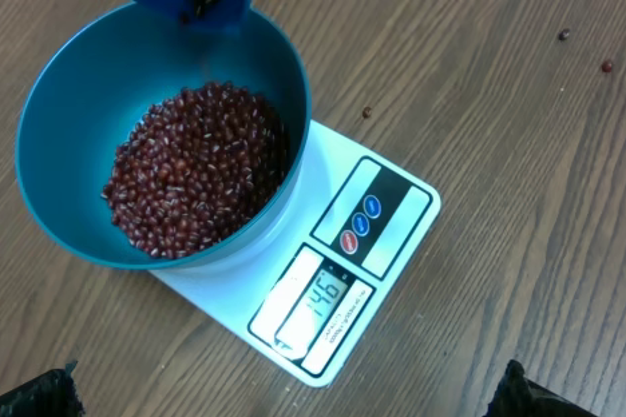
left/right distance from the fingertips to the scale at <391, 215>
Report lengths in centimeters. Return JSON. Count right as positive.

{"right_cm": 6.5}

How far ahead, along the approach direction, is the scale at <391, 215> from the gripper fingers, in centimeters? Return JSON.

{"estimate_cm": 19.3}

